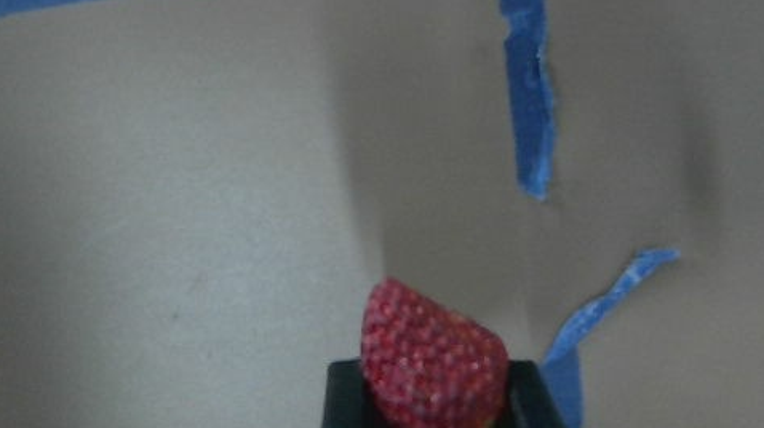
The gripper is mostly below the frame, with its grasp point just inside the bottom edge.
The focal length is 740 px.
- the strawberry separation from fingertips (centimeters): 2.9
